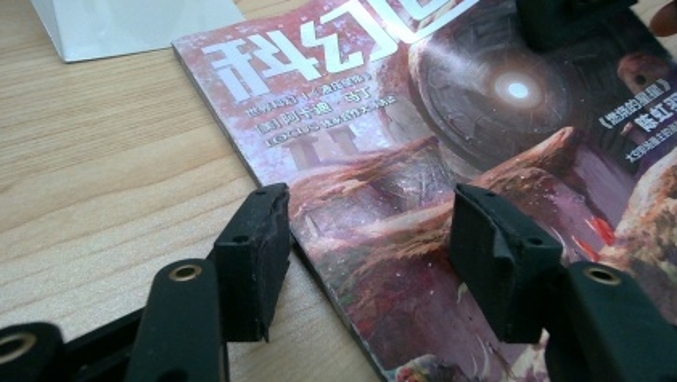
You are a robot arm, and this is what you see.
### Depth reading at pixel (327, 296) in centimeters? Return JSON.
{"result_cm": 10.2}

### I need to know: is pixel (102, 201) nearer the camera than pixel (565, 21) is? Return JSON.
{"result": true}

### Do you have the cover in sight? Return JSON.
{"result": true}

